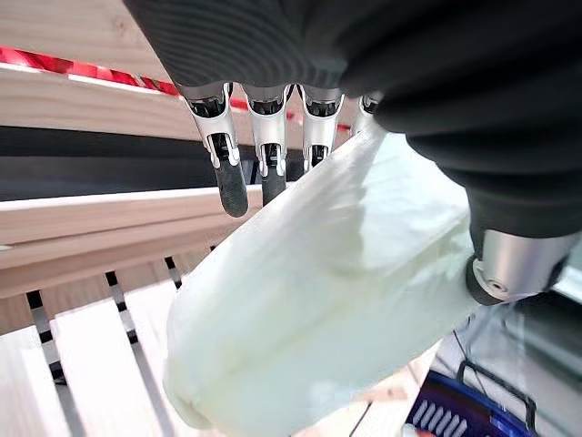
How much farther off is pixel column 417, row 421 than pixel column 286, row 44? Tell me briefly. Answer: About 598 mm.
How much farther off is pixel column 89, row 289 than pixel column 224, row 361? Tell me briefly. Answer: About 259 mm.
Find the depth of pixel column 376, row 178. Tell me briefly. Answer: Approximately 110 mm.
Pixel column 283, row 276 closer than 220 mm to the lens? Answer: yes
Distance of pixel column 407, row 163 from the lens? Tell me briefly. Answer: Depth: 111 mm.
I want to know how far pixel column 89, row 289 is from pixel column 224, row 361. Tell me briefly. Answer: I'd say 353 mm.
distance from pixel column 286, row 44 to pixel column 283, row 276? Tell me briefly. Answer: Looks like 72 mm.
